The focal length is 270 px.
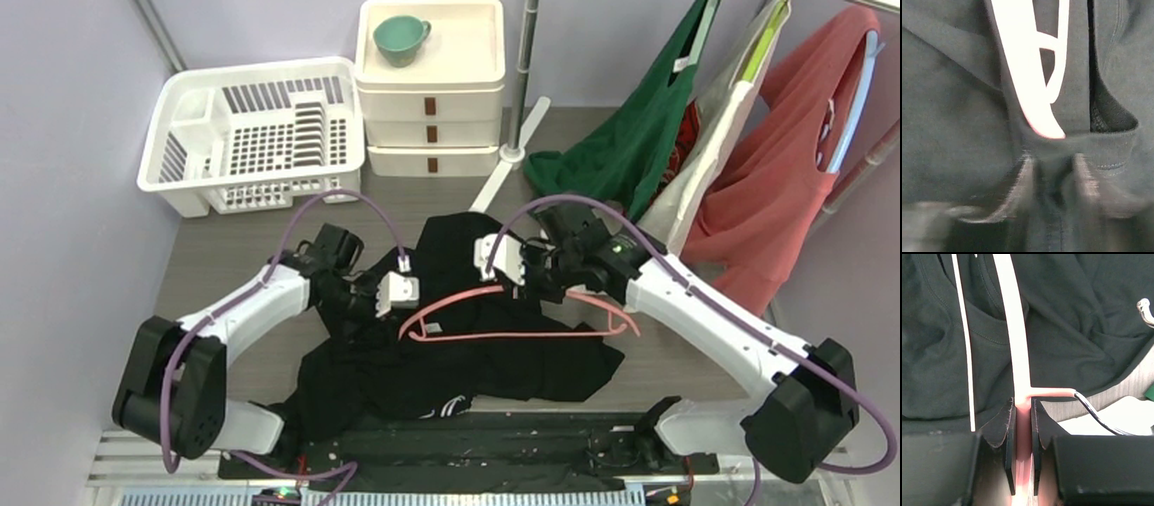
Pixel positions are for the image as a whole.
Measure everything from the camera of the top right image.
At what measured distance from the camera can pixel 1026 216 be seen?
8.8 centimetres

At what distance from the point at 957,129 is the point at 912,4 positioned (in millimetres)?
67

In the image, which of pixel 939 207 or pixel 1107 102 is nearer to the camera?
pixel 939 207

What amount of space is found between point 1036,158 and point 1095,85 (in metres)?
0.057

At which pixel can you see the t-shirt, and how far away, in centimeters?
(909,96), 15.4 centimeters

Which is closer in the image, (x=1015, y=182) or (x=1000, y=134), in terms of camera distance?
(x=1015, y=182)

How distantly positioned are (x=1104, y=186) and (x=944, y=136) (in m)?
0.099

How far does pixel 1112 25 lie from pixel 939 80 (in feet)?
0.348

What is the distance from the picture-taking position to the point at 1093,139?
0.141m

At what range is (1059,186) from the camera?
0.467ft

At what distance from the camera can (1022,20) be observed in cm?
10.3

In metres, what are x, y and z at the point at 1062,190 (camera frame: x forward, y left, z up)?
(0.142, -0.018, -0.034)

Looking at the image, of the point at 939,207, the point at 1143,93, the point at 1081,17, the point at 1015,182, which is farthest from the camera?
the point at 1143,93

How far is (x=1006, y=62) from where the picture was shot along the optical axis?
111 millimetres

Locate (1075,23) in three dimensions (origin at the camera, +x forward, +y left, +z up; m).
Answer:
(0.143, -0.025, 0.054)

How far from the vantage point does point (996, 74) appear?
152 millimetres

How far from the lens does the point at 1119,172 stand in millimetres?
160

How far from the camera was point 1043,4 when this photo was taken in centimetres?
14.0
